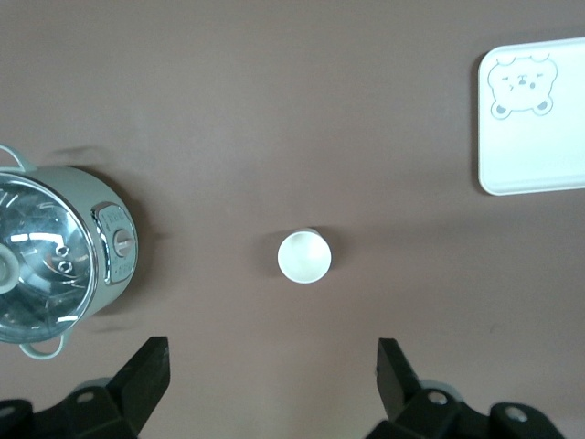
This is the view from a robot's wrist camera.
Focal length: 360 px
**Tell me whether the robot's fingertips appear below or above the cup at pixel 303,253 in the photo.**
below

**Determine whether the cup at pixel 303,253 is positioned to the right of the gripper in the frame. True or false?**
true

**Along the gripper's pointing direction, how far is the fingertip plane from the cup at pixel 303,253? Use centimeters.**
roughly 34.4 cm

